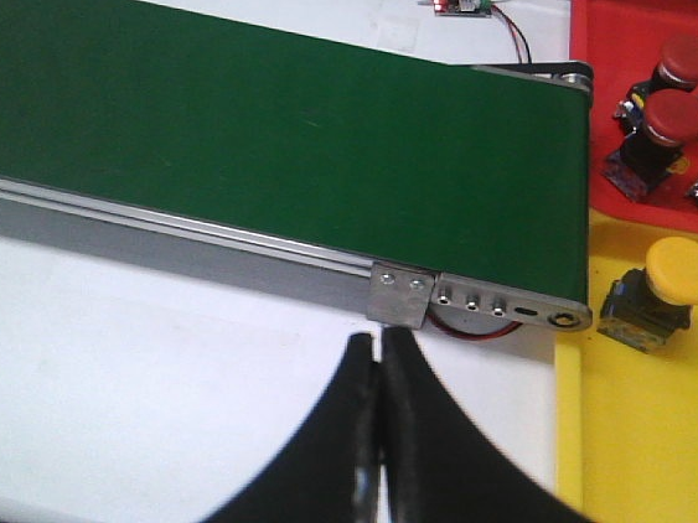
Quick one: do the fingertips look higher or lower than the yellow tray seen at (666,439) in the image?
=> higher
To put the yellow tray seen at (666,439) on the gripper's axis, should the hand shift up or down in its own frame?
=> down
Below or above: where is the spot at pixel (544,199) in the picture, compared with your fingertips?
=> above
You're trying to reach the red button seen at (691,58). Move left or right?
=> right
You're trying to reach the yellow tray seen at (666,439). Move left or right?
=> right
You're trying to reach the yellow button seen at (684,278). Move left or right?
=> right
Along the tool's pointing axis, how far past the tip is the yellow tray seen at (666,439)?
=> 17.7 centimetres
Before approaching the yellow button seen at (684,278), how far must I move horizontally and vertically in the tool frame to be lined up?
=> right 15.1 centimetres, down 6.8 centimetres
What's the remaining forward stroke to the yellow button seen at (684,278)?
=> 18.0 centimetres
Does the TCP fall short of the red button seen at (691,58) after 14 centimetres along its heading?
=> yes
